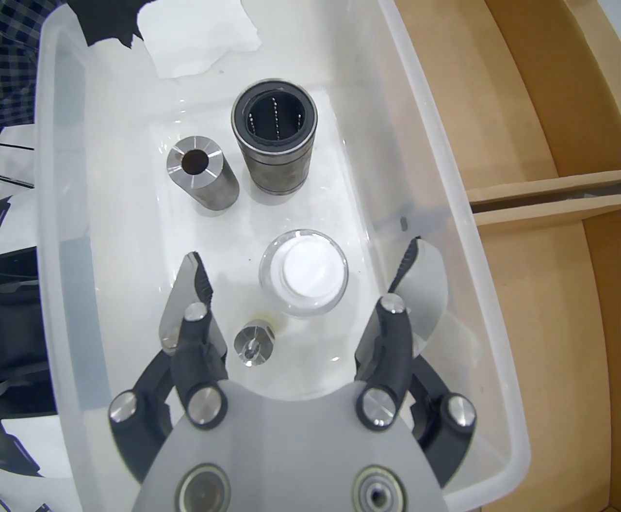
Does the camera see the spot at (525, 142) from a shorter distance than the spot at (482, 251)? True or false? -> False.
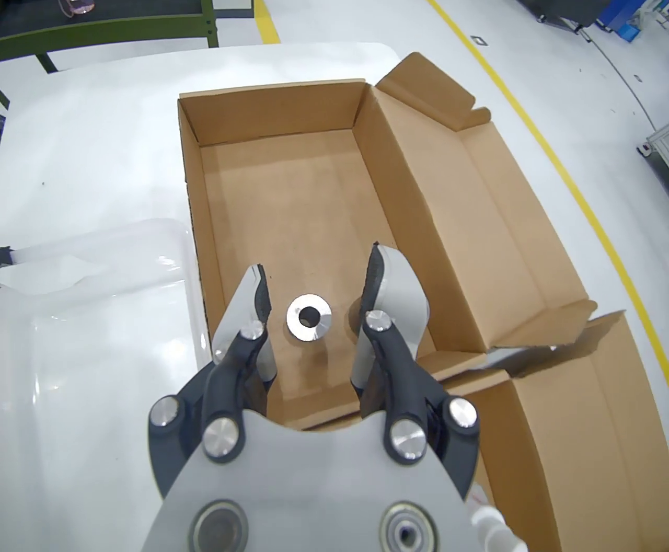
Does the camera see the spot at (73, 332) from a shorter distance than the spot at (116, 264)? True or false? -> False.
